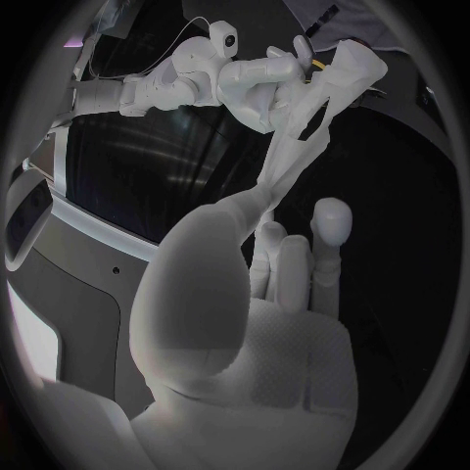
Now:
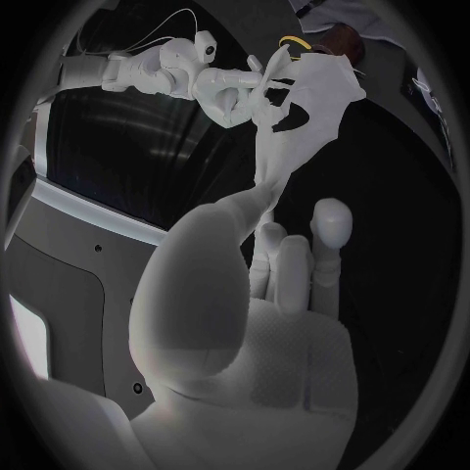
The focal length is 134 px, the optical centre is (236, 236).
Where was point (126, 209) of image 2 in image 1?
[145, 233]
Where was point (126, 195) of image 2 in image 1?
[145, 220]
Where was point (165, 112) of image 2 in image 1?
[182, 140]
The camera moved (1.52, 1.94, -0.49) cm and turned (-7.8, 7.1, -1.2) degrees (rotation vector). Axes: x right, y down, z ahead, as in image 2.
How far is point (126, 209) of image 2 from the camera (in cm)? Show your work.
Same point in image 1: (145, 233)
Lens distortion: too large to triangulate
Estimated depth ≈ 107.4 cm
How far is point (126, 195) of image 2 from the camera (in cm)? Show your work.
Same point in image 1: (145, 220)
Lens distortion: too large to triangulate
Estimated depth ≈ 100.4 cm
